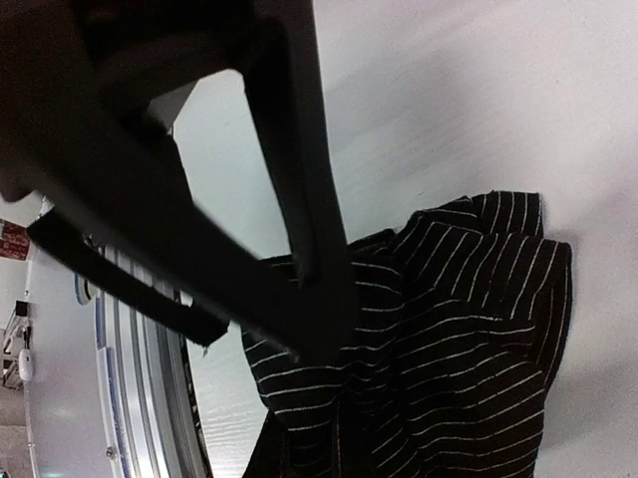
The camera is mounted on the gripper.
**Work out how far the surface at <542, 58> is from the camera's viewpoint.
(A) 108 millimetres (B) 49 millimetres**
A

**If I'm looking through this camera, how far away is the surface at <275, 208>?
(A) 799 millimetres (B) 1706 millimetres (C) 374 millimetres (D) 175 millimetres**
D

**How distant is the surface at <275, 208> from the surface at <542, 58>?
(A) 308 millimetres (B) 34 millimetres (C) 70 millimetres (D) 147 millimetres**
D

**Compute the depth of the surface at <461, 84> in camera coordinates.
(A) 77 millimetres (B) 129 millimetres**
B

